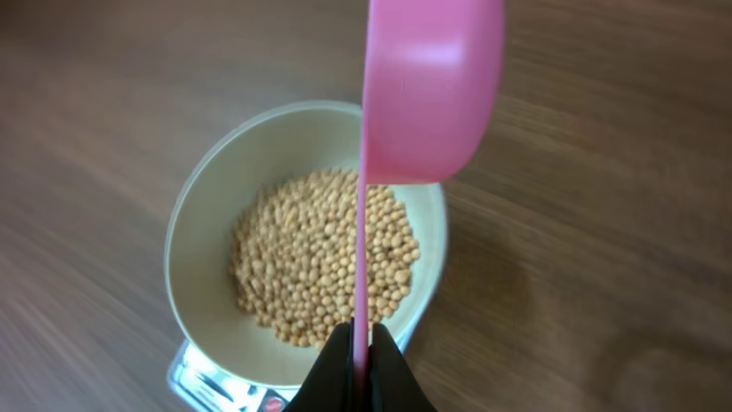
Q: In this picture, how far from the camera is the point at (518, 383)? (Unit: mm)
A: Roughly 246 mm from the viewpoint.
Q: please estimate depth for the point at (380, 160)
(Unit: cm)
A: The camera is 11.2 cm from the point at (380, 160).
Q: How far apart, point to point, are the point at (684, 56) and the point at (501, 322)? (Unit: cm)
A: Straight line: 26.5 cm.
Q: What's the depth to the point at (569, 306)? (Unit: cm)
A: The point at (569, 306) sits about 25.5 cm away.
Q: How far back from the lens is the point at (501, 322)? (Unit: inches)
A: About 10.3 in from the camera.
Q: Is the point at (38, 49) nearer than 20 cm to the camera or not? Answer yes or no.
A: no
